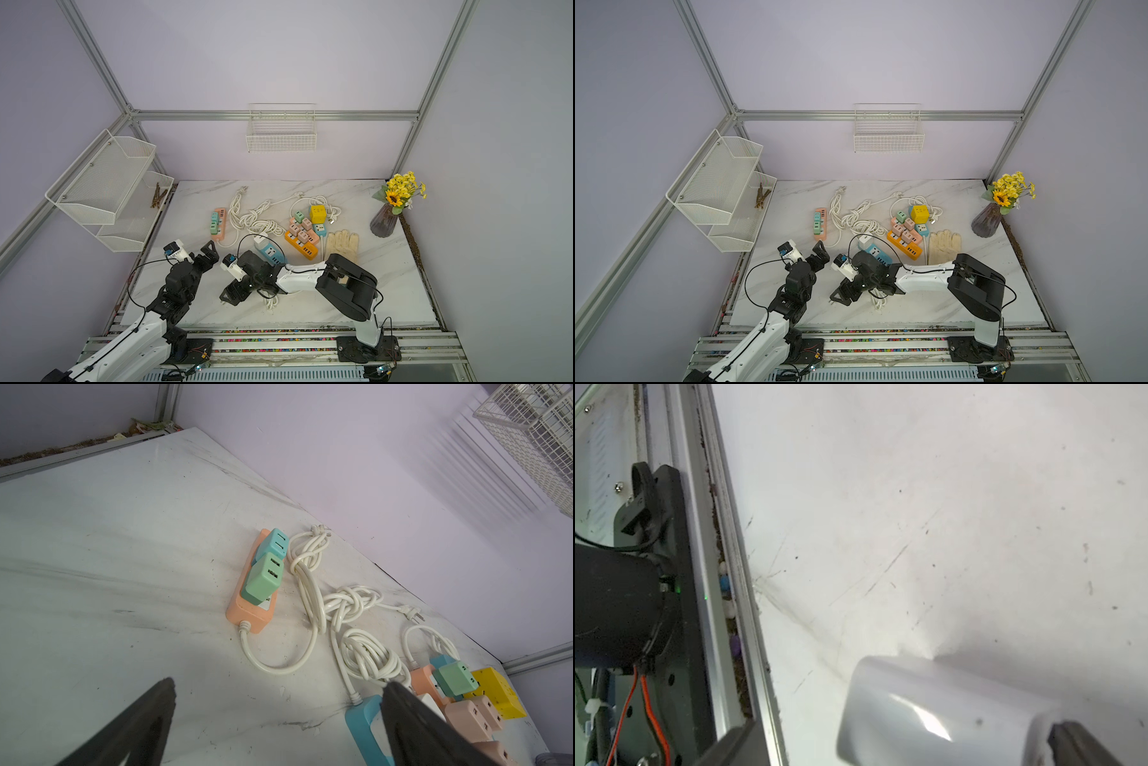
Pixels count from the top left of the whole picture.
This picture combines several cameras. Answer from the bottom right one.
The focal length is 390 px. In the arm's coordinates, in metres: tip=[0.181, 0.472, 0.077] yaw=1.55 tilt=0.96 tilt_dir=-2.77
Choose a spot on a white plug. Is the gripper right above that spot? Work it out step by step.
White plug: at (944, 750)
Where the gripper would land: (911, 744)
Offset right in the image ≈ 0.009 m
Offset up in the image ≈ -0.001 m
Image right, in the arm's axes = (cos(yaw), sin(yaw)) = (cos(1.55), sin(1.55)) = (0.021, 1.000)
Image up, in the arm's axes = (-sin(yaw), cos(yaw)) = (-1.000, 0.021)
Move = offset right × image right + offset up × image up = 0.009 × (0.021, 1.000) + (-0.001) × (-1.000, 0.021) = (0.001, 0.009) m
New position = tip + move = (0.181, 0.472) + (0.001, 0.009) = (0.182, 0.481) m
Length of the move = √(0.001² + 0.009²) = 0.009 m
Lined up (within 0.02 m)? 0.009 < 0.02, so yes
